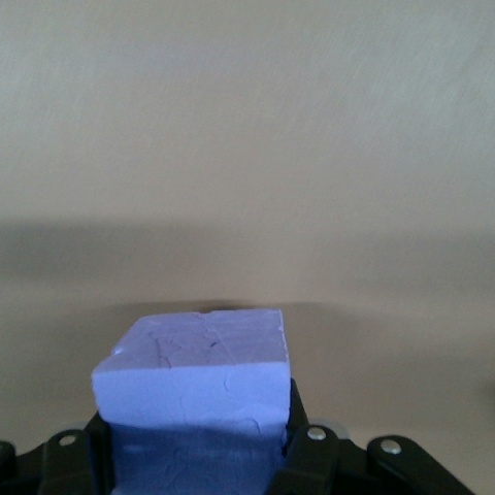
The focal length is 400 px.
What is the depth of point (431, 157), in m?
0.188
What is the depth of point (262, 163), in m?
0.192
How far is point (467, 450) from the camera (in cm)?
22.0
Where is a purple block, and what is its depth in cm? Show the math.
Pixel: (193, 387)
Edges: (97, 402), (289, 402)
Size in pixels = 289 - 97 = 192 px
Physical size ~ 5.6 cm
Depth = focal length * physical size / size in pixels = 400 * 5.6 / 192 = 11.7 cm
